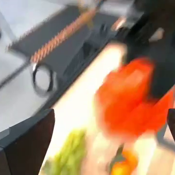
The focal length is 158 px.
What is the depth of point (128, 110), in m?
0.14
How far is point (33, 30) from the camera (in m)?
2.24
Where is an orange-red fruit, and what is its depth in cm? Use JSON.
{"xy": [134, 101], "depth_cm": 13.3}
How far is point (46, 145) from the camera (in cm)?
9.3
